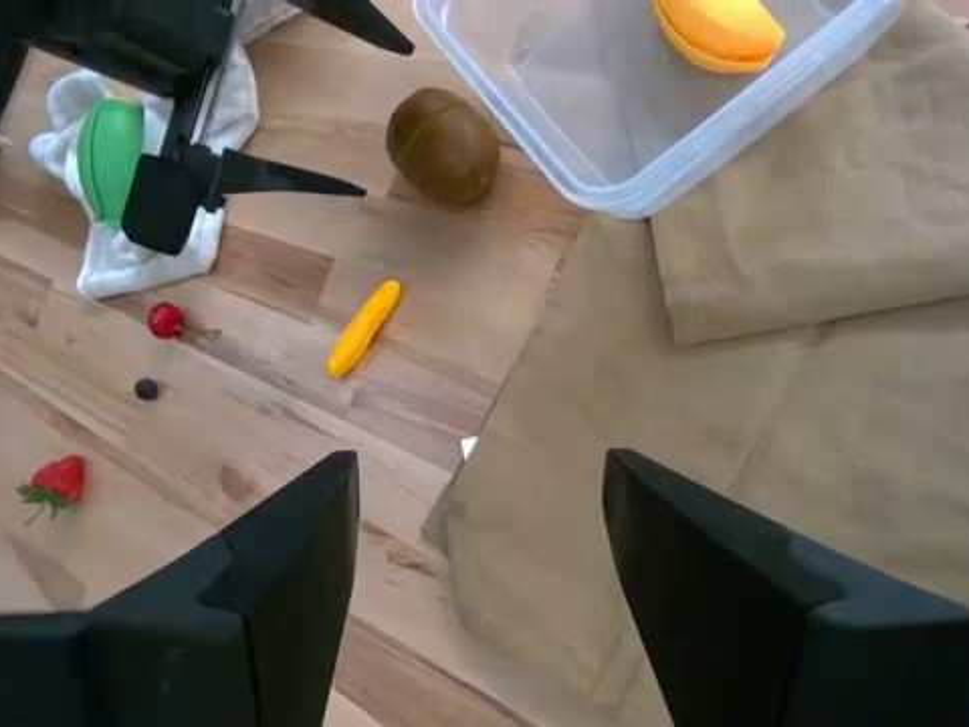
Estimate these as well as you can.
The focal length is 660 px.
### how far do my fingers have to go to hit the strawberry at (55,491), each way
Use inches. A rough figure will do.
left by 11, down by 7, forward by 12

### Report the distance the red berry at (166,320) lies ahead of the fingertips along the gripper's heading. Use inches. A rough figure will do. Digits only.
13

### Which direction, up or down in its own view, must the hand go to point right at the brown cloth at (885,209)?
up

### What's the distance to the brown cloth at (885,209) from the camera position, in inches? A rough figure will do. Digits only.
11

